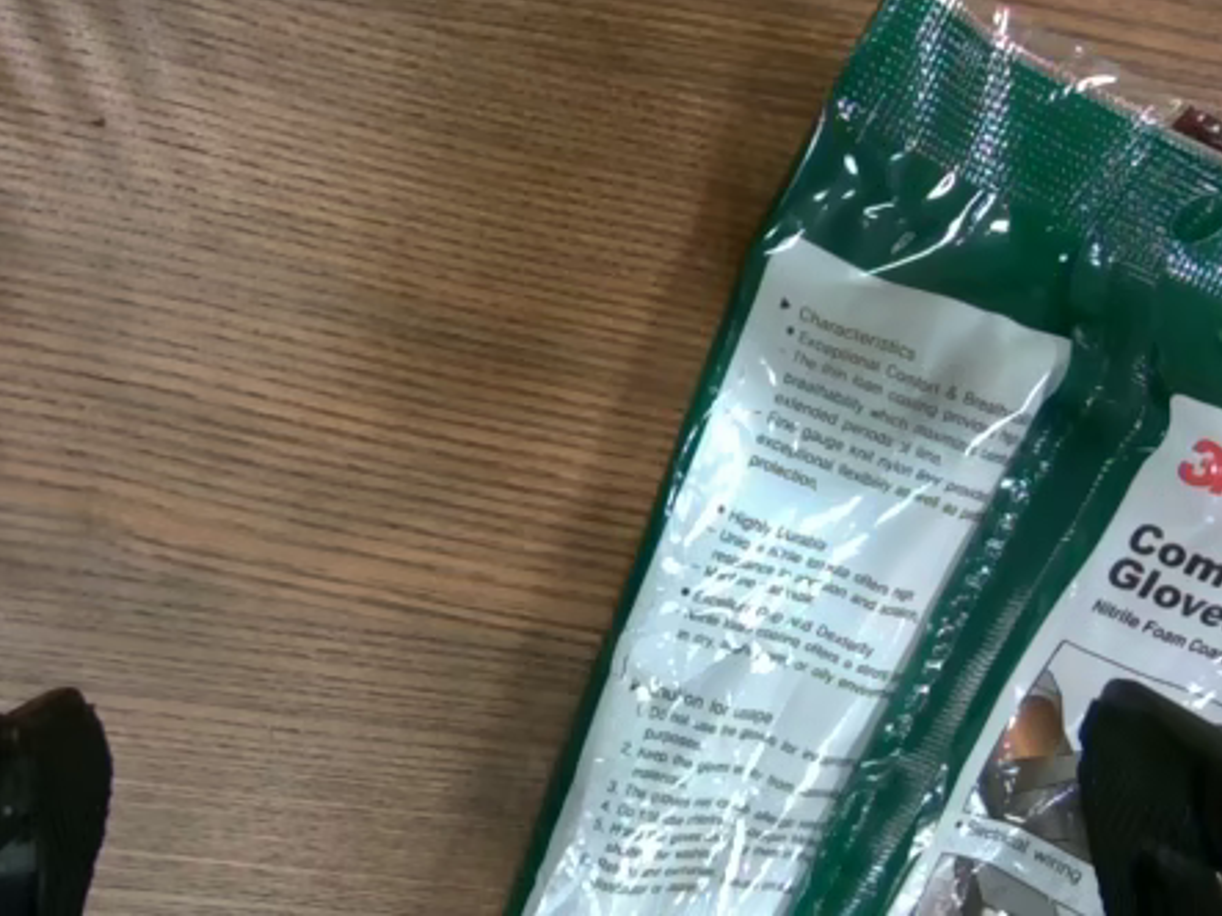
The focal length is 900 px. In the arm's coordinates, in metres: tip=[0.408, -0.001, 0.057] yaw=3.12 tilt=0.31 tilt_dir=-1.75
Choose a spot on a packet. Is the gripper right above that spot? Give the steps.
Packet: pixel (1198, 566)
Spot straight below the gripper: (590, 550)
Error right in the image ≈ 0.106 m
Error up in the image ≈ 0.001 m
Image right, in the arm's axes = (cos(yaw), sin(yaw)) = (cos(3.12), sin(3.12)) = (-1.000, 0.022)
Image up, in the arm's axes = (-sin(yaw), cos(yaw)) = (-0.022, -1.000)
Move = error right * image right + error up * image up = 0.106 * (-1.000, 0.022) + 0.001 * (-0.022, -1.000) = (-0.106, 0.001) m
New position = tip + move = (0.408, -0.001) + (-0.106, 0.001) = (0.302, 0.000) m
Distance to move = sqrt((-0.106)^2 + 0.001^2) = 0.106 m
Lined up (within 0.02 m)? 0.106 >= 0.02, so no
